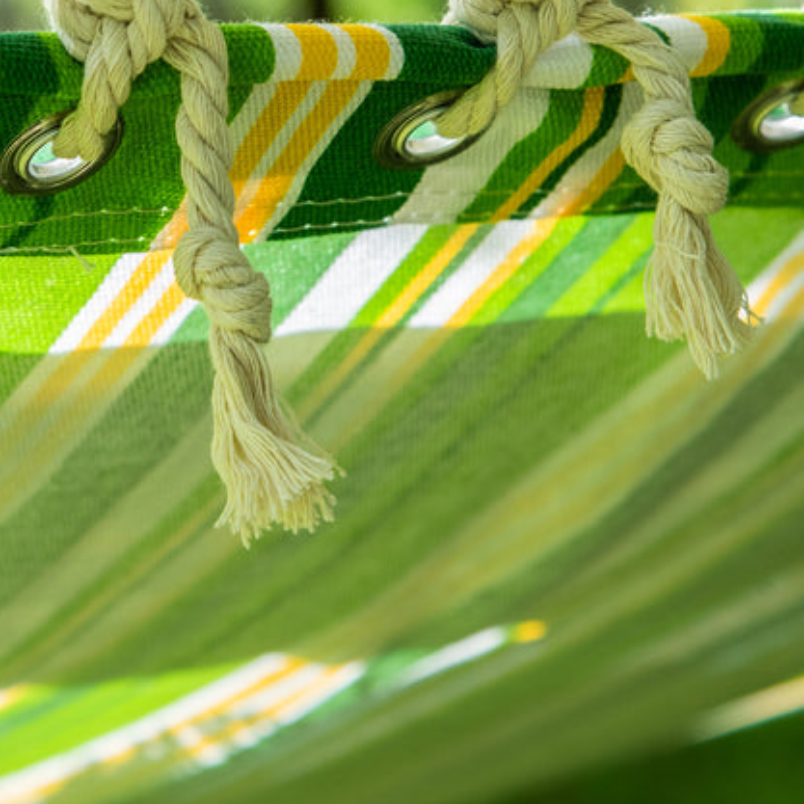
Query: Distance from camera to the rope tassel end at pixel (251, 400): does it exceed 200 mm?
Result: Yes
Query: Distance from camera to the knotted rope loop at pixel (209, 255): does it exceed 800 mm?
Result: No
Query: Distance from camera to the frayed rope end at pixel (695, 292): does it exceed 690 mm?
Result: No
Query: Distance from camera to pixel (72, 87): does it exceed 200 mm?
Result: Yes
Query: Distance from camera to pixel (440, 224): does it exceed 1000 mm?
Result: No
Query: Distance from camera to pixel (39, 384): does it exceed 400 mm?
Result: Yes
